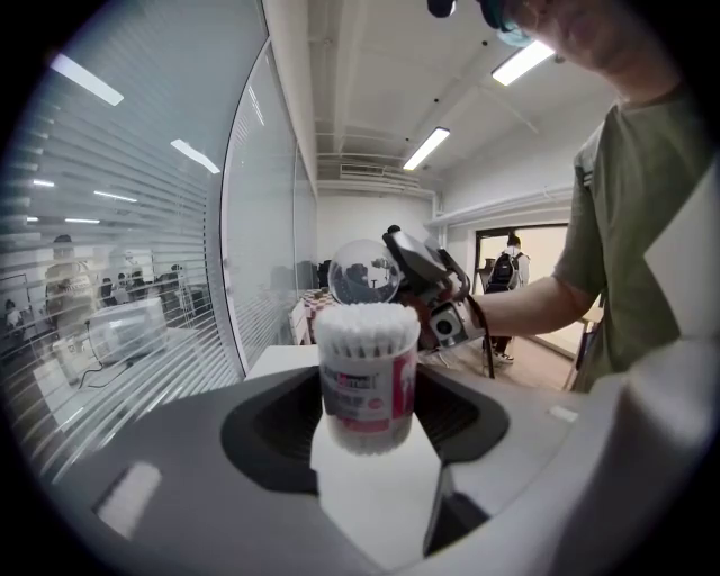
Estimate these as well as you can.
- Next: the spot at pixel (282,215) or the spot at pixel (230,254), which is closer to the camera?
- the spot at pixel (230,254)
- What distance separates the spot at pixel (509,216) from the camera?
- 225.5 centimeters
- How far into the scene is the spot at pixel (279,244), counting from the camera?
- 112.2 centimeters
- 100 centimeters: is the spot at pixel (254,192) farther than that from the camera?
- no
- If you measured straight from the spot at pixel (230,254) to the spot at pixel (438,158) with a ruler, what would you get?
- 395.2 centimeters
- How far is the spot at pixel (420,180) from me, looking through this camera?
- 353.4 centimeters
